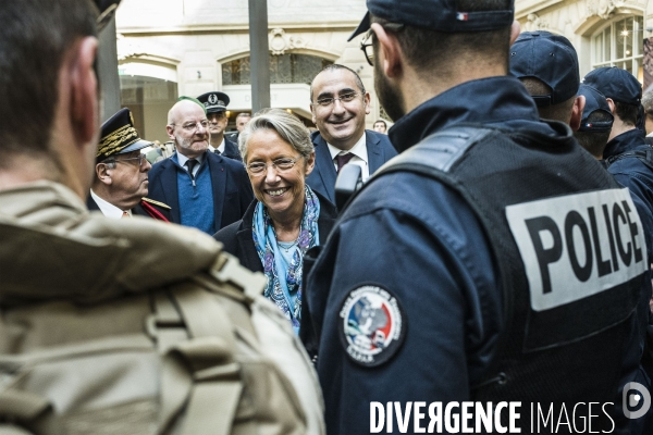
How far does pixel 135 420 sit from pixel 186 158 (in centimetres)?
520

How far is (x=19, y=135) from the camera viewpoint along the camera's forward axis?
0.98 m

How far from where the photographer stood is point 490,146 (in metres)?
1.56

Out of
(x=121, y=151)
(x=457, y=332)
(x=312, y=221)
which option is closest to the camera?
(x=457, y=332)

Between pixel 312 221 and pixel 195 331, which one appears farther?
pixel 312 221

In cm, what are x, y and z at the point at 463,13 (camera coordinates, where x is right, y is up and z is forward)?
(30, 45, 163)

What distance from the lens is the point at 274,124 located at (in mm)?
3373

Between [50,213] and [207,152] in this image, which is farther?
[207,152]

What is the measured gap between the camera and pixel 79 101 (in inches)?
40.3

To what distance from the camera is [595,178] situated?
1785 mm

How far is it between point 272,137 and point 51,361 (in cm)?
254

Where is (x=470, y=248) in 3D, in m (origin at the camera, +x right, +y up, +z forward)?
(0.28, -0.06, 1.43)

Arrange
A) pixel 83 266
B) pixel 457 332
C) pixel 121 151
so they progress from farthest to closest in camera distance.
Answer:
pixel 121 151
pixel 457 332
pixel 83 266

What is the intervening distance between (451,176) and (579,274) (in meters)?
0.38

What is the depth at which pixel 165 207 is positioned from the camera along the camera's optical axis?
4.55 m

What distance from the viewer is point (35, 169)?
100 cm

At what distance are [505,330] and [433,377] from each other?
7.1 inches

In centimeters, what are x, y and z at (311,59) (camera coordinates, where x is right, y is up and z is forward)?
(-41, 444, 2080)

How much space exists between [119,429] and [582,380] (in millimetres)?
1116

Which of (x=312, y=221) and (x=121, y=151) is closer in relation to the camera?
(x=312, y=221)

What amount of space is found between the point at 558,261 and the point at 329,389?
54 cm

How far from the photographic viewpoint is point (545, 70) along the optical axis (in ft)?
8.61

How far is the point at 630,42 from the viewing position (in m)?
12.3
